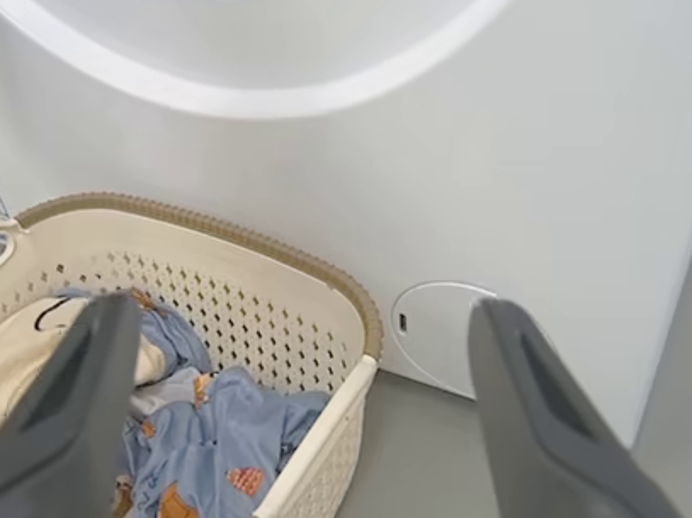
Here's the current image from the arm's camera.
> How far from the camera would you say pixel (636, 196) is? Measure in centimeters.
Pixel (636, 196) lies at roughly 40 cm from the camera.
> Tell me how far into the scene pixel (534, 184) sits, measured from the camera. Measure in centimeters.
The camera sees pixel (534, 184) at a depth of 42 cm.
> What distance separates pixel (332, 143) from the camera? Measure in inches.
Measured from the camera, pixel (332, 143) is 18 in away.
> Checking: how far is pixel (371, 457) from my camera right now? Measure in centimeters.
The depth of pixel (371, 457) is 55 cm.
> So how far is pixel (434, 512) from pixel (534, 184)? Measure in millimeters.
The straight-line distance between pixel (434, 512) and pixel (534, 184) is 220 mm.
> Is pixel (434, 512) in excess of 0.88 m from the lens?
No
